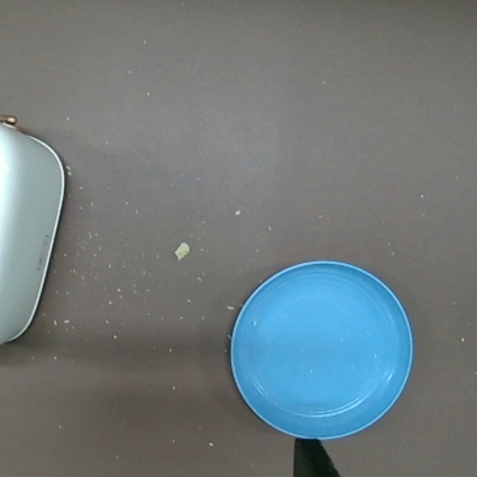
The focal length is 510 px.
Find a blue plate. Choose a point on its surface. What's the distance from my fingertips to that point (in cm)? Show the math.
Where the fingertips would meet: pixel (146, 448), depth ≈ 16.4 cm
Blue plate: pixel (320, 336), depth ≈ 56.7 cm
Forward = object depth − fingertip depth = 56.7 − 16.4 = 40.3 cm
Right of the fingertips ≈ 17.0 cm
Down from the fingertips ≈ 2.6 cm
Total distance = √(forward² + right² + down²) = √(40.3² + 17.0² + 2.6²) = 43.8 cm
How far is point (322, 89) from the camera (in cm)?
55.5
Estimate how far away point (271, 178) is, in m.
0.563
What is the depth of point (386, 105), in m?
0.554
